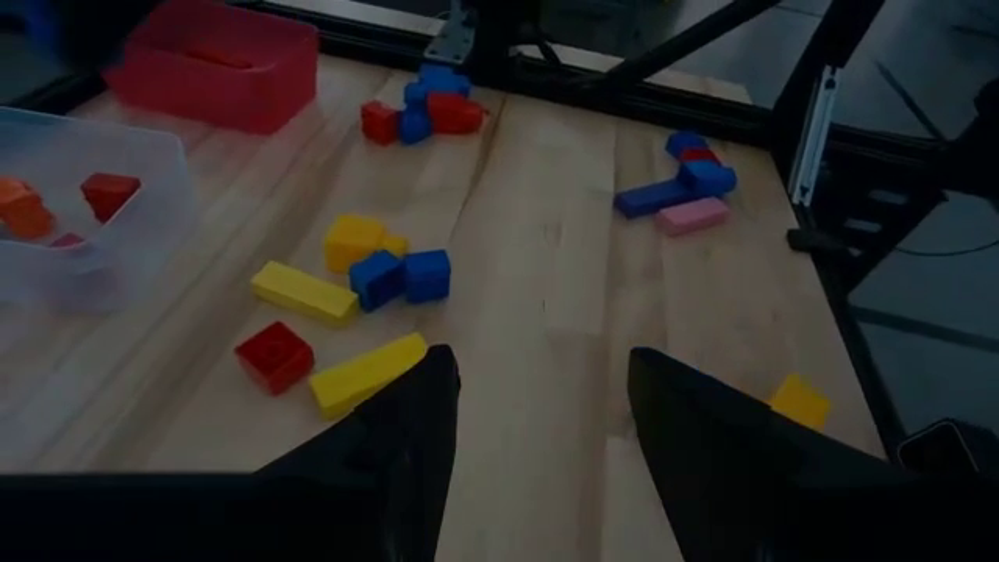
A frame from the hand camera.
The yellow block at (286, 286): how far in front of the fingers, along the direction the hand points?
Answer:
Still 23.2 cm.
Which do the jaws come closer to, the small blue block at (376, 273) or the smaller blue block at (706, 177)?
Answer:
The small blue block is closer.
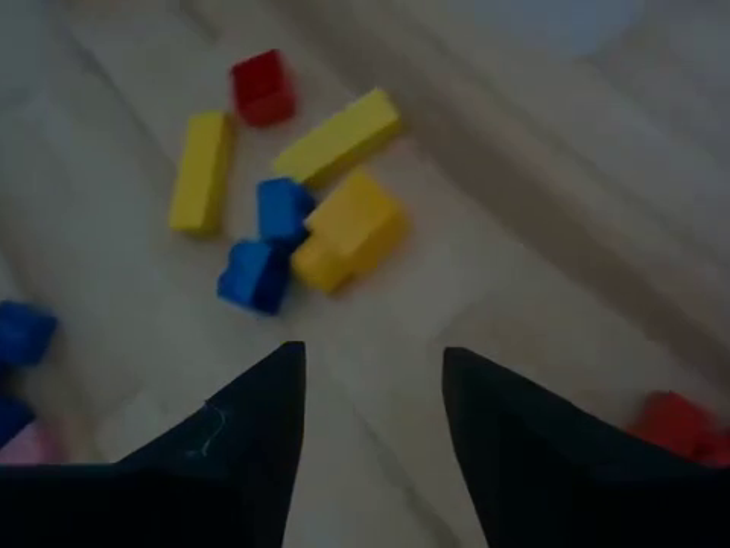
The yellow block at (198, 189): how far in front of the fingers, along the direction the hand points?
Answer:
Still 19.0 cm.
